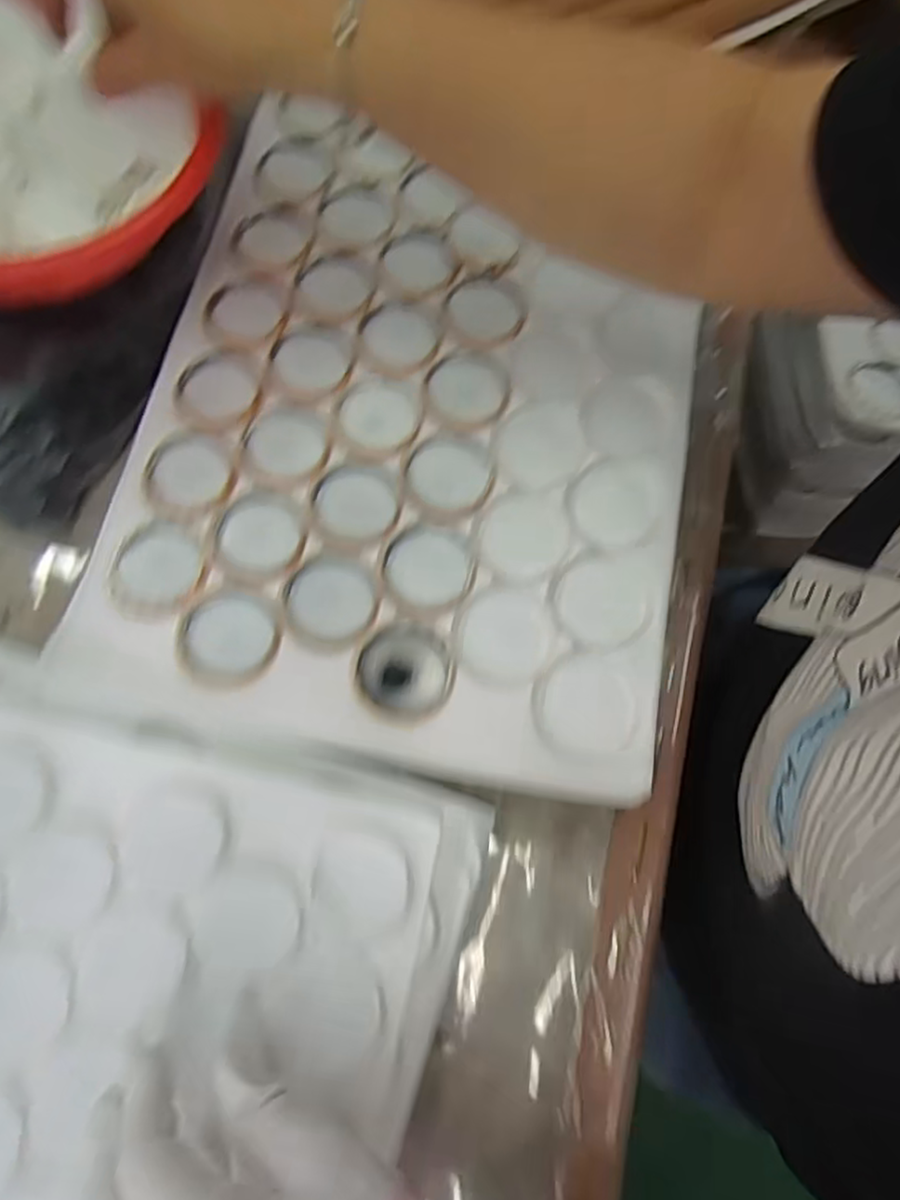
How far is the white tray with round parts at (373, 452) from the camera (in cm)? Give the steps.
Opposite edges: (392, 141), (166, 718)
Physical size ≈ 35.3 cm
Apparent size = √((392 - 166)² + (718 - 141)²) = 620 px
Focal length ≈ 680 px
Depth = focal length × physical size / apparent size = 680 × 35.3 / 620 = 38.7 cm
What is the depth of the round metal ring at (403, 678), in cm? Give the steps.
Opposite edges: (355, 672), (452, 672)
Physical size ≈ 5.0 cm
Apparent size = 452 - 355 = 97 px
Depth = focal length × physical size / apparent size = 680 × 5.0 / 97 = 35.1 cm
